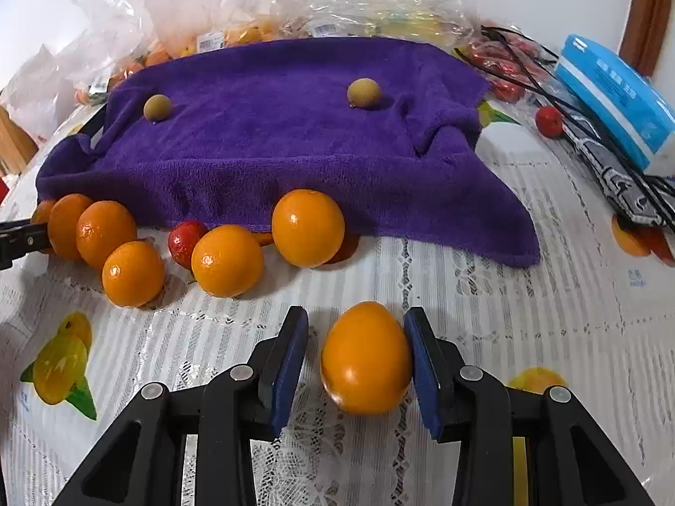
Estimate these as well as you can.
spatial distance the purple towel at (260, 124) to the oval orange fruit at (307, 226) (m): 0.130
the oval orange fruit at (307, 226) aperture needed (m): 0.031
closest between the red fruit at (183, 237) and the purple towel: red fruit
